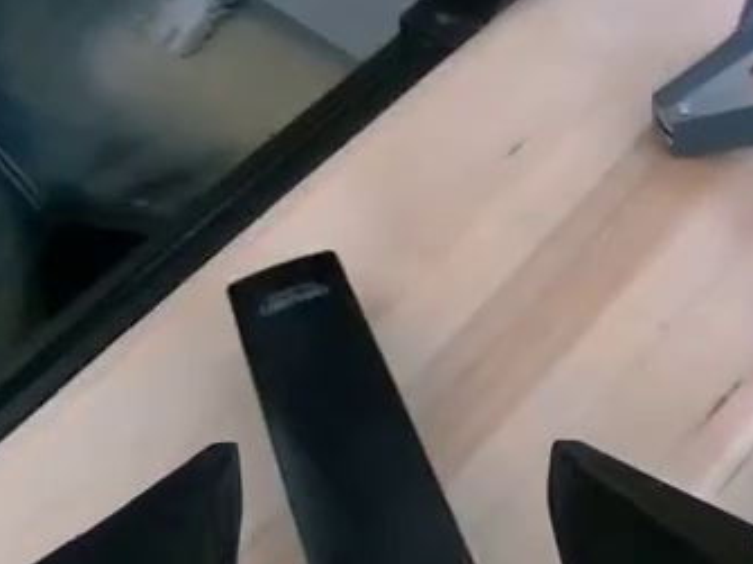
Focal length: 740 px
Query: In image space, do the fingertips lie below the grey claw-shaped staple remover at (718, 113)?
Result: yes
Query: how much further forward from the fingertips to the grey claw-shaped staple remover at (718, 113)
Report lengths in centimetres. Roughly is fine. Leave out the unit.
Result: 12
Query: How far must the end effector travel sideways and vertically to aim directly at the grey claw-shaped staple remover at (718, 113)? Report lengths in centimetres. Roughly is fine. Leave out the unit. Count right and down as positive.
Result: (9, -5)
